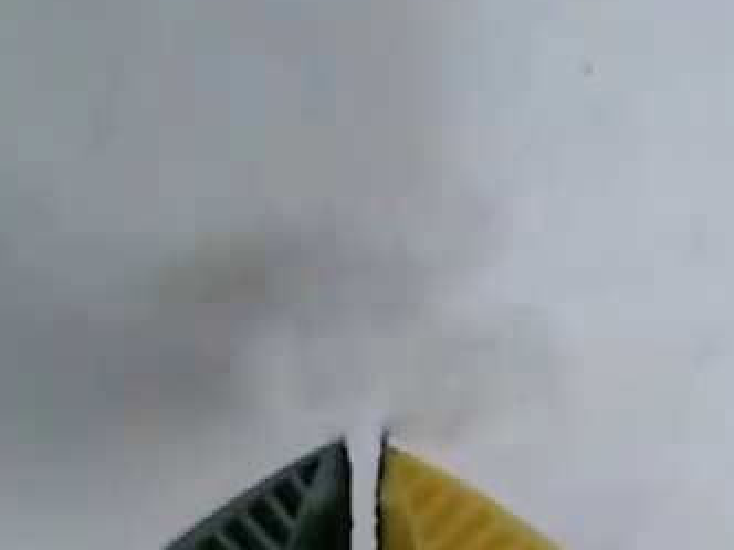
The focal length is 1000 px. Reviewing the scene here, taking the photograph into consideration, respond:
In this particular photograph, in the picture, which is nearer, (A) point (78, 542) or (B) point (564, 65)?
(B) point (564, 65)

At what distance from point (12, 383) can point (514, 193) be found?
7.7 cm

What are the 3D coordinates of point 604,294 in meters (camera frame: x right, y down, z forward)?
(0.033, 0.003, 0.136)

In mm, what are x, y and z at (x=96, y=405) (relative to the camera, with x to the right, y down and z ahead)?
(-39, 19, 146)

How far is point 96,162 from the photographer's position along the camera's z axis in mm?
137

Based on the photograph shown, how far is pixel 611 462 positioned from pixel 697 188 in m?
0.041

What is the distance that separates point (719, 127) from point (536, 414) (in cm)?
4.6

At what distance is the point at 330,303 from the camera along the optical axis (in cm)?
13.9

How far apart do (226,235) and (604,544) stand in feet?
0.234

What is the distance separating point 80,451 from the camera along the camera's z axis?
5.86 inches

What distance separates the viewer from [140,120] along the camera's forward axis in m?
0.135

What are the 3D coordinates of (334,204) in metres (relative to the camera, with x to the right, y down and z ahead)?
(-0.004, -0.010, 0.135)

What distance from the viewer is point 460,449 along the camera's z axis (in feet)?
0.471

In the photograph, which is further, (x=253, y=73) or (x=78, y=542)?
(x=78, y=542)

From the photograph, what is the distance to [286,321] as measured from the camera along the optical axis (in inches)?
5.53

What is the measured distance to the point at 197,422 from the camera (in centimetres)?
14.6

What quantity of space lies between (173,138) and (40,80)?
19 mm

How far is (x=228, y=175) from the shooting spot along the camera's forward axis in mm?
136

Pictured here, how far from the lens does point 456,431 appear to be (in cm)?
14.3

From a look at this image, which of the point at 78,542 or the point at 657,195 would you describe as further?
the point at 78,542

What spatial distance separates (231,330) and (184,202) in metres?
0.019
